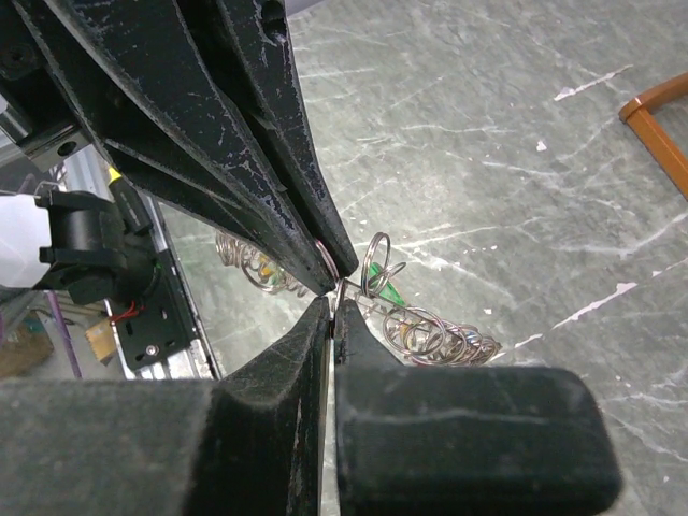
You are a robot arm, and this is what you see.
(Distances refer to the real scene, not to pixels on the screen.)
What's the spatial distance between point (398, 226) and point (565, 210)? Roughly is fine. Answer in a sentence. Taking depth into account, point (398, 226) and point (565, 210) are 185 millimeters apart.
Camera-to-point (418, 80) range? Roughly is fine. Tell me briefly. The depth of point (418, 80) is 525 millimeters.
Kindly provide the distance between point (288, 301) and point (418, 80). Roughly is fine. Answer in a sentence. Taking depth into account, point (288, 301) and point (418, 80) are 315 millimeters apart.
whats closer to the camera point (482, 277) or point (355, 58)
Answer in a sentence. Weighing point (482, 277) against point (355, 58) for camera distance, the nearer is point (482, 277).
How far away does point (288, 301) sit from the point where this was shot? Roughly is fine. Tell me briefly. The camera is separated from point (288, 301) by 463 millimeters.
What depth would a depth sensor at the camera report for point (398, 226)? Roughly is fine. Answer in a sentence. In this image, the depth of point (398, 226) is roughly 475 millimeters.
